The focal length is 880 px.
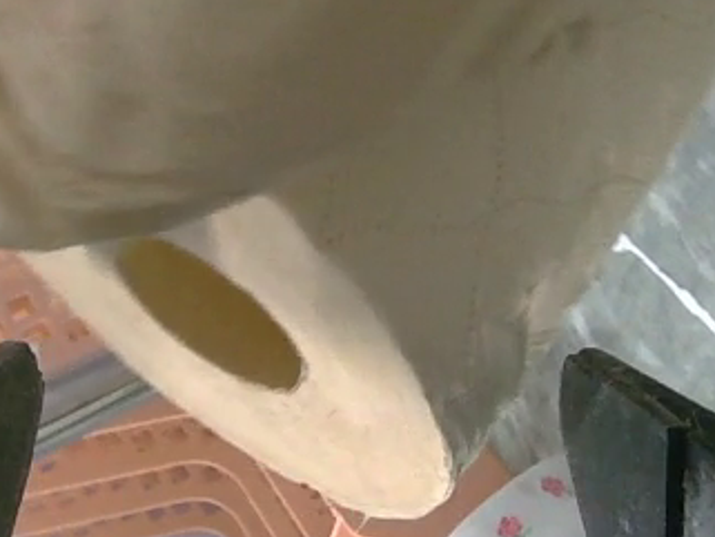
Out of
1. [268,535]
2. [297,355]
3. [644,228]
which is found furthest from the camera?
[268,535]

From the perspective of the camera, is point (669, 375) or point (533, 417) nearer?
point (669, 375)

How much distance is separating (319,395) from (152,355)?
0.155ft

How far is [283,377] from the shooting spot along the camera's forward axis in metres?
0.16

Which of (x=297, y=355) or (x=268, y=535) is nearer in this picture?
(x=297, y=355)

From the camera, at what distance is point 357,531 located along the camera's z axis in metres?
0.43

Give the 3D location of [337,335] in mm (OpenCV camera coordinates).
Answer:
(-3, 10, 135)

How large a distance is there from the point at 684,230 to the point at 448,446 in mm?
170

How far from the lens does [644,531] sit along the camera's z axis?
4.56 inches

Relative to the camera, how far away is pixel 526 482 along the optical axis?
0.34m

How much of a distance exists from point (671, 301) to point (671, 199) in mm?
40

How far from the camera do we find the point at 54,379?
0.30 meters

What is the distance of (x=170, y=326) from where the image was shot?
0.17m

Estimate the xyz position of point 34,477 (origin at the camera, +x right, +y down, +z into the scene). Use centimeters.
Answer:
(-24.8, 16.0, 66.4)

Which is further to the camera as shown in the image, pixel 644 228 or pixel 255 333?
pixel 644 228

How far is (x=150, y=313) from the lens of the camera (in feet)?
0.55

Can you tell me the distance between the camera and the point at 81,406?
0.30m

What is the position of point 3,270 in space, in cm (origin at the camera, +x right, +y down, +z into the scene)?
(-20.1, 0.1, 49.0)

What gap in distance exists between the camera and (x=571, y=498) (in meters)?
0.34

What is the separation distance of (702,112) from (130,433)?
54.9cm

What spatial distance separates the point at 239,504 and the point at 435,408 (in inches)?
25.52

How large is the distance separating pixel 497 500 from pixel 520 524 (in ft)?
0.04

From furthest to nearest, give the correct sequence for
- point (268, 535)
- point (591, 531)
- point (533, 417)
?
point (268, 535)
point (533, 417)
point (591, 531)
